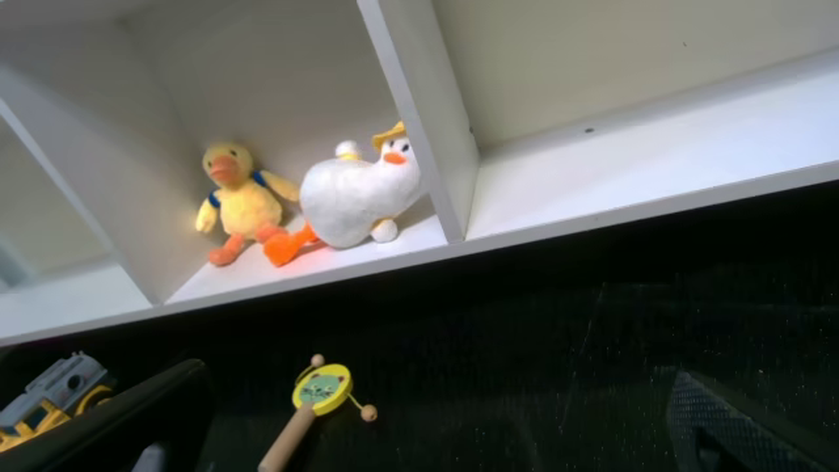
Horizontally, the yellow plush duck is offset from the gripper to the left.
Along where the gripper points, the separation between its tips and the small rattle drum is 17.6 cm.
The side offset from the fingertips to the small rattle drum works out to 8.8 cm to the left.
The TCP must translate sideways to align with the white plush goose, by 5.5 cm to the left.
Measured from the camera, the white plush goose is 34.4 cm away.
